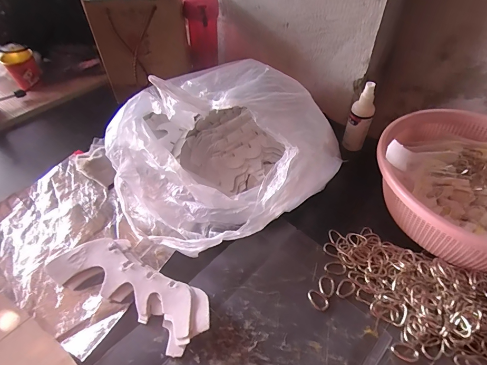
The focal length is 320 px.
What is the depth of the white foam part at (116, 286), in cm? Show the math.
Endpoints: (73, 248), (201, 333)
Actual size ~ 19.9 cm
Size in the image = sqrt((201 - 73)**2 + (333 - 248)**2) = 154 px
Distance = focal length * actual size / size in the image = 320 * 19.9 / 154 = 41.4 cm
